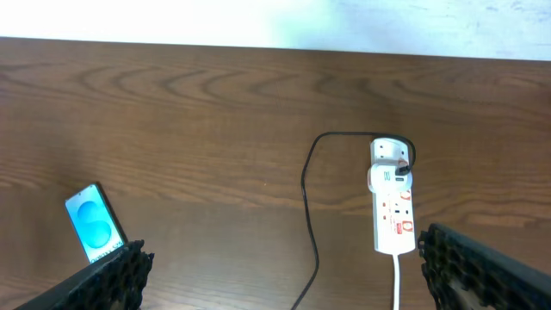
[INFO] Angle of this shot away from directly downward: 17 degrees
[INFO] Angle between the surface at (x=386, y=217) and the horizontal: 7 degrees
